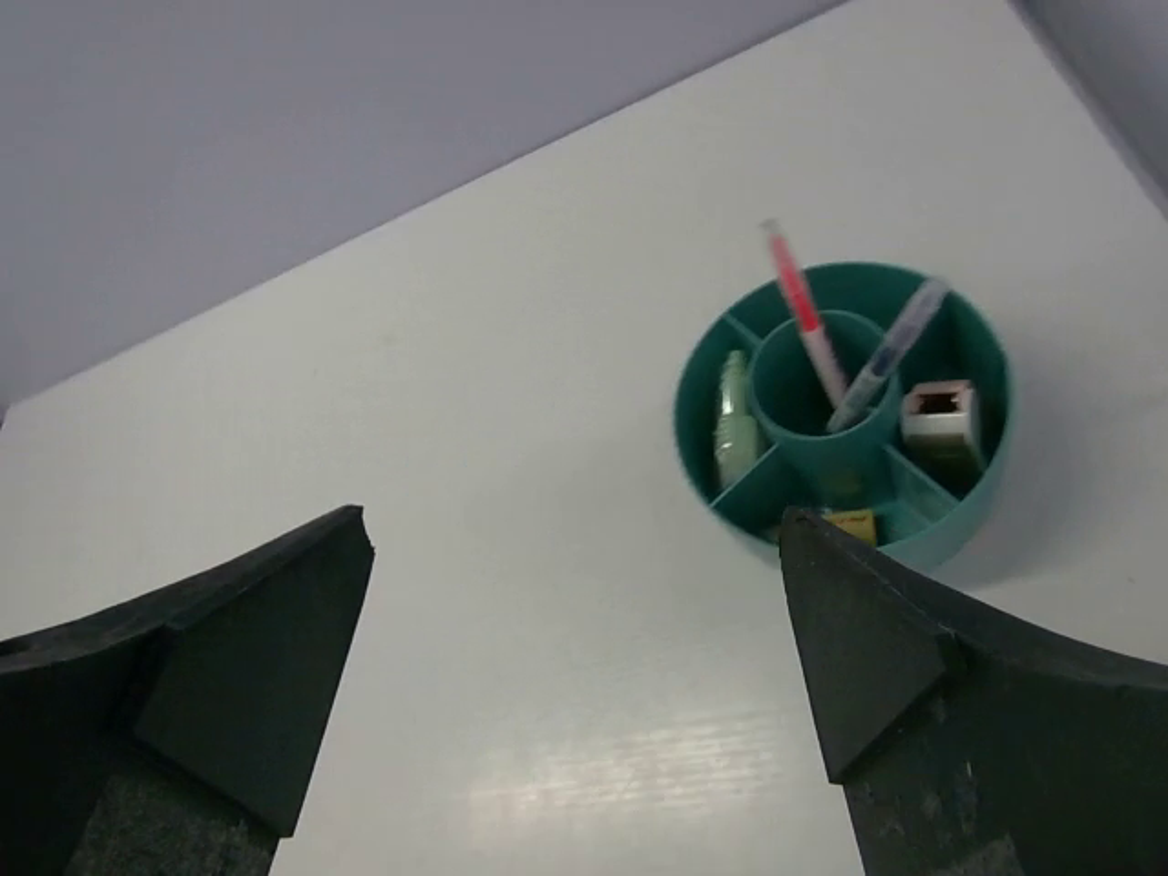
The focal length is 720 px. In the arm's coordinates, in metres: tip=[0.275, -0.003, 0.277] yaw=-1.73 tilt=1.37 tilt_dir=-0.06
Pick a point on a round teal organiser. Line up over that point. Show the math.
Round teal organiser: at (858, 466)
Where the gripper would land: (818, 689)
Error right in the picture ≈ 0.043 m
Error up in the picture ≈ 0.083 m
Picture right, in the arm's axes = (cos(yaw), sin(yaw)) = (cos(-1.73), sin(-1.73)) = (-0.159, -0.987)
Picture up, in the arm's axes = (-sin(yaw), cos(yaw)) = (0.987, -0.159)
Move = error right × picture right + error up × picture up = 0.043 × (-0.159, -0.987) + 0.083 × (0.987, -0.159) = (0.075, -0.056) m
Goal = tip + move = (0.275, -0.003) + (0.075, -0.056) = (0.350, -0.059) m
Length of the move = √(0.075² + (-0.056)²) = 0.094 m
Lined up before the move (within 0.02 m)? 0.094 ≥ 0.02, so no
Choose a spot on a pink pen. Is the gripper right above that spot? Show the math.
Pink pen: at (792, 283)
Where the gripper would land: (818, 689)
Error right in the picture ≈ 0.034 m, ignoring height (the point only appears left of the landing spot because of the viewpoint)
Error up in the picture ≈ 0.145 m
Picture right, in the arm's axes = (cos(yaw), sin(yaw)) = (cos(-1.73), sin(-1.73)) = (-0.159, -0.987)
Picture up, in the arm's axes = (-sin(yaw), cos(yaw)) = (0.987, -0.159)
Move = error right × picture right + error up × picture up = 0.034 × (-0.159, -0.987) + 0.145 × (0.987, -0.159) = (0.138, -0.057) m
Goal = tip + move = (0.275, -0.003) + (0.138, -0.057) = (0.413, -0.060) m
Length of the move = √(0.138² + (-0.057)²) = 0.149 m
Lined up (within 0.02 m)? 0.149 ≥ 0.02, so no
